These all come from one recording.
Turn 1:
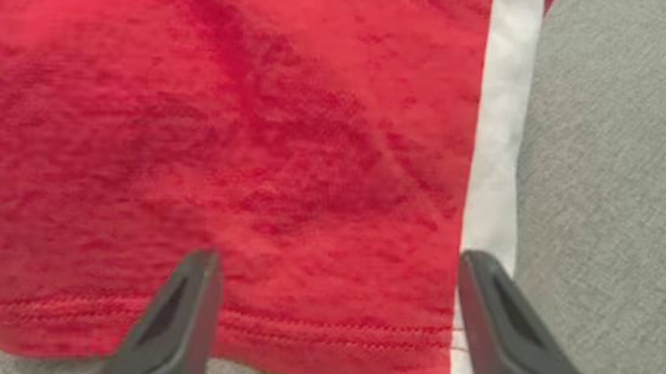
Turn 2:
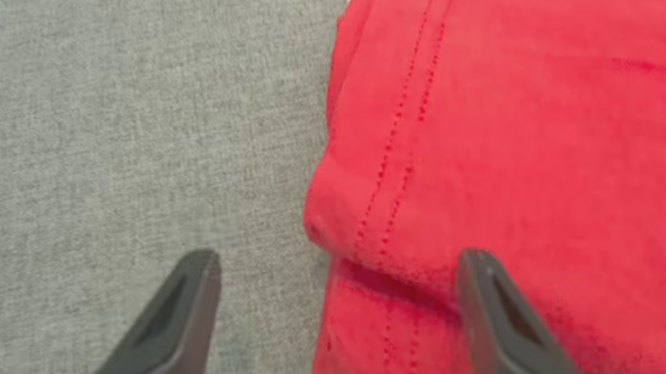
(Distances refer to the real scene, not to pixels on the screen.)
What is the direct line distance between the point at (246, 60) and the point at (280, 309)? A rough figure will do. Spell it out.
eight centimetres
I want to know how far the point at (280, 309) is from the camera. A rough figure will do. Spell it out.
thirteen centimetres
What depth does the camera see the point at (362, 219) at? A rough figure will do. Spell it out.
eleven centimetres
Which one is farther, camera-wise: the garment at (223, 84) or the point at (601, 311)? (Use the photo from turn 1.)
the point at (601, 311)
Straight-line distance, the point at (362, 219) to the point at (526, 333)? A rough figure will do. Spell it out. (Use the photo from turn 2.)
four centimetres
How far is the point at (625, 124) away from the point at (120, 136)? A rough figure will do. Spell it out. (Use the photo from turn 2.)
thirteen centimetres
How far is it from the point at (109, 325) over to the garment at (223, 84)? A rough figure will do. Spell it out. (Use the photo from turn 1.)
seven centimetres
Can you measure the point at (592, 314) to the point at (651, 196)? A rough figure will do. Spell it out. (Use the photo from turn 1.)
six centimetres
